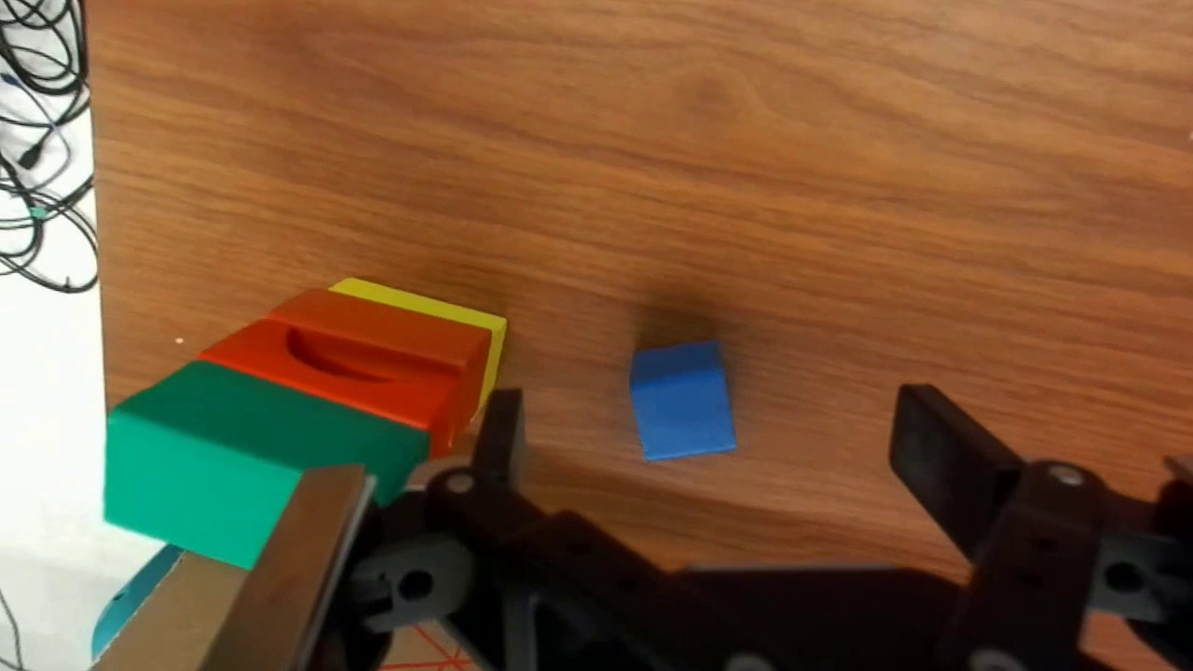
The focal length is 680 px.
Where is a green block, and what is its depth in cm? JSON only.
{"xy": [217, 436], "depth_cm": 14.3}
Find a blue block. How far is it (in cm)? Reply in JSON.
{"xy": [677, 374], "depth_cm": 21.7}
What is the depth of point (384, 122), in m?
0.232
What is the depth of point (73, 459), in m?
1.241
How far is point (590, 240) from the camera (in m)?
0.237
